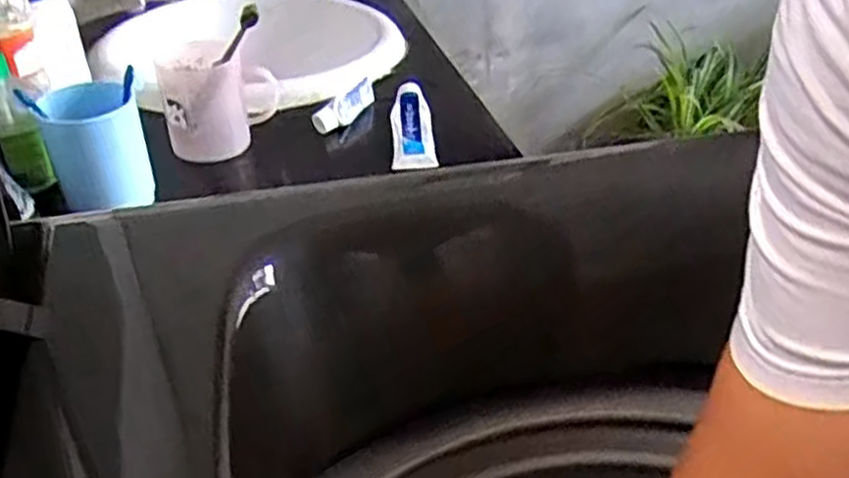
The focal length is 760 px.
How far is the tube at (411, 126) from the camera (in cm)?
82.7
